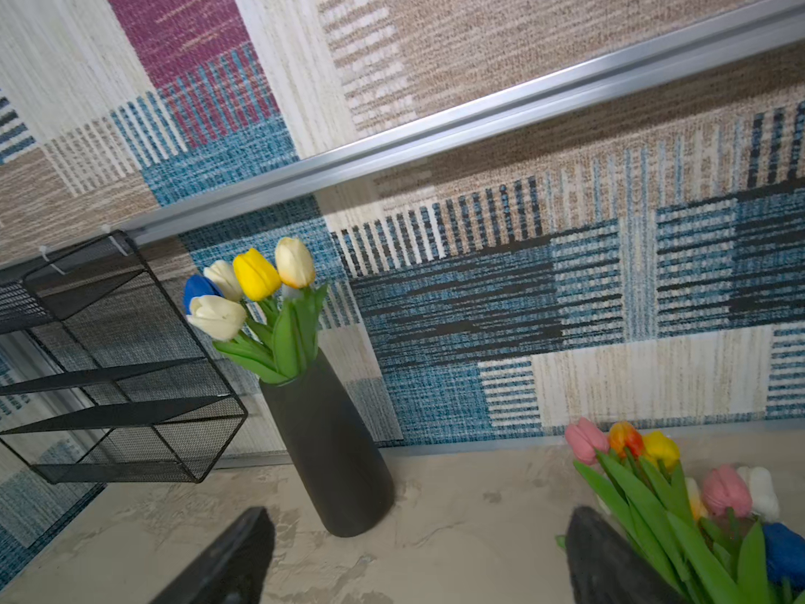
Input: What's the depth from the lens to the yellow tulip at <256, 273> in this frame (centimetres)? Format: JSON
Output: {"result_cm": 33.0}
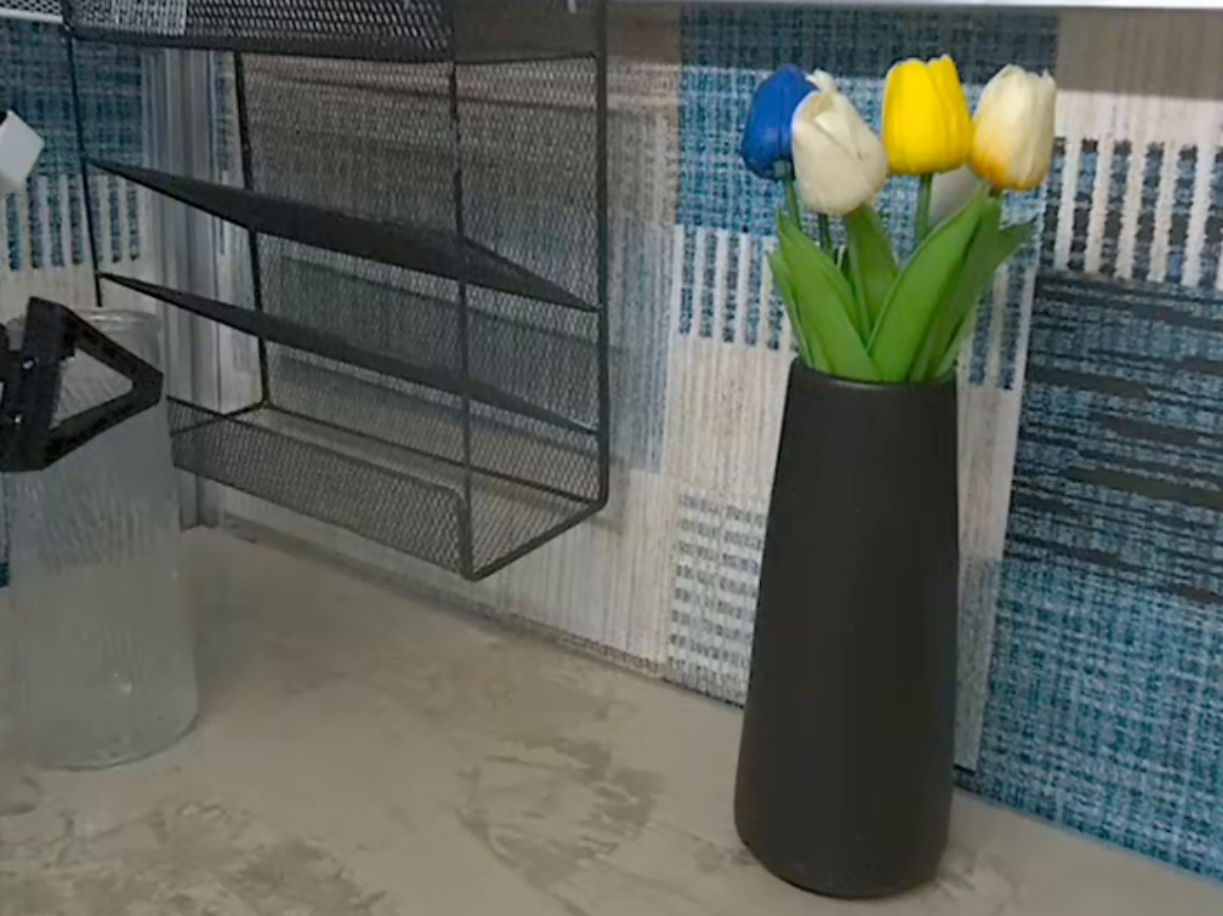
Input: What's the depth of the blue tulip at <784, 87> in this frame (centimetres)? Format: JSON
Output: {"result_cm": 47.1}
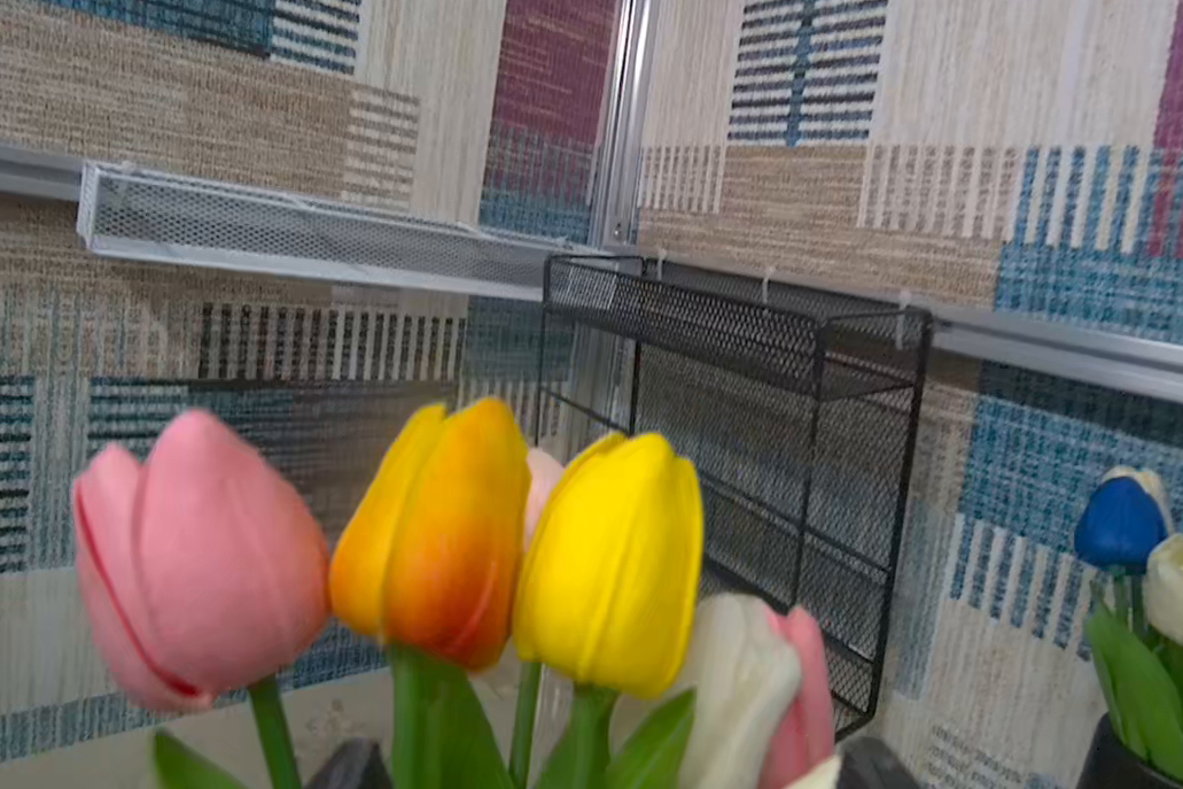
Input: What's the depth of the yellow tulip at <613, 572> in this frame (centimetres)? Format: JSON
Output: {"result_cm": 12.8}
